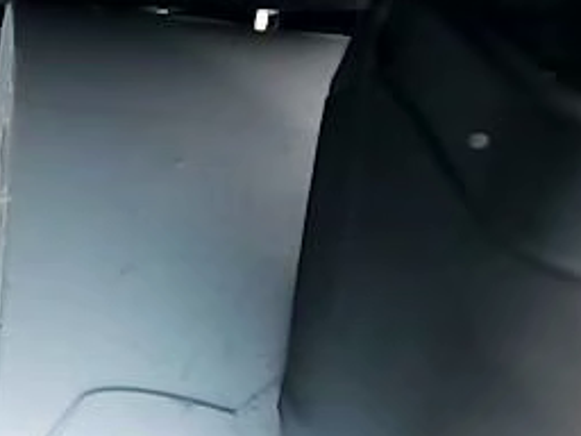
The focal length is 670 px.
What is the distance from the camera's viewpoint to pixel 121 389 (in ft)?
0.245

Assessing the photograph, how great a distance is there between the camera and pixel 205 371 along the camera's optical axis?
76mm

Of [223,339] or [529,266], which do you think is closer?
[529,266]

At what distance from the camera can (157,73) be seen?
0.076 meters

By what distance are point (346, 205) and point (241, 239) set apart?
0.062 feet

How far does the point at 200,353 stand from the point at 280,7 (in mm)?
45

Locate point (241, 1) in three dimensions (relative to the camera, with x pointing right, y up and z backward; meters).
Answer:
(-0.006, 0.027, -0.084)

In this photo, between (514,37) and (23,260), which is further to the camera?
(23,260)

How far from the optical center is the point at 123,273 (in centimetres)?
7.3

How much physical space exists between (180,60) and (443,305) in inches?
1.70

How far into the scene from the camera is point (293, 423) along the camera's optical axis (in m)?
0.074

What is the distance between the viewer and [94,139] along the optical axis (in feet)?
0.237

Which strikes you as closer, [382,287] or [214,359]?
[382,287]

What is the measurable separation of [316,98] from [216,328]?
0.094 ft

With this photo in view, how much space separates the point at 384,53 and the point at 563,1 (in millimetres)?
12

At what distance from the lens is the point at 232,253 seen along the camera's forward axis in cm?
7.6

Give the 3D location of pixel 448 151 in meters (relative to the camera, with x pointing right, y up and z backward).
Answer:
(0.011, 0.005, -0.049)

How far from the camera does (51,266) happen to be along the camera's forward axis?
0.232 feet

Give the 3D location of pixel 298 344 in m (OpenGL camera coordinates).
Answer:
(0.001, -0.013, -0.073)

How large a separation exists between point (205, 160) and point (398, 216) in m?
0.028

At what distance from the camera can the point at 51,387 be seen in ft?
0.239
